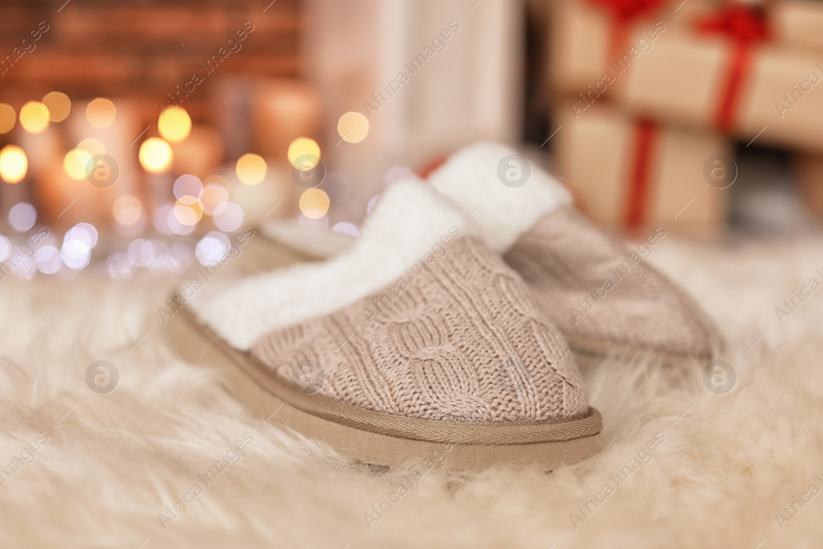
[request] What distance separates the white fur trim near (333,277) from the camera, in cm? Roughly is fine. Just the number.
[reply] 44
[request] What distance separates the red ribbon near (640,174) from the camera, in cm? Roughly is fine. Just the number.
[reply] 93
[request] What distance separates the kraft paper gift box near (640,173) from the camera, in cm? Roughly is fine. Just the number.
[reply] 93
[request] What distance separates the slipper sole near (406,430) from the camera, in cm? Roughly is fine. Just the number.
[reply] 36
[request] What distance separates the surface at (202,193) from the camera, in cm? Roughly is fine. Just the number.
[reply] 91
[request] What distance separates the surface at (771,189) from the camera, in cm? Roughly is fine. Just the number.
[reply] 106
